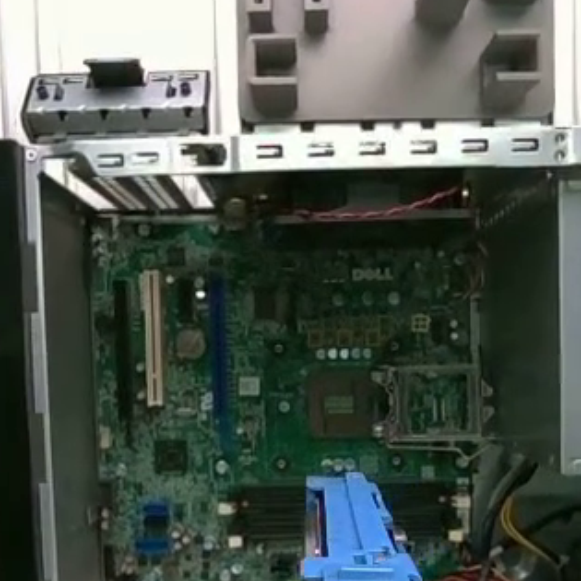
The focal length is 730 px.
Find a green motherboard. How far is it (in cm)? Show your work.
Location: (273, 355)
Opposite edges: (99, 402), (486, 400)
Apparent size = sqrt((486 - 99)**2 + (402 - 400)**2) = 387 px
Real size ~ 24.4 cm
Distance from the camera = focal length * real size / apparent size = 730 * 24.4 / 387 = 46.0 cm
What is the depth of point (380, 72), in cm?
47.1
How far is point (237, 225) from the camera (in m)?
0.459
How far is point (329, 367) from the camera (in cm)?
46.8
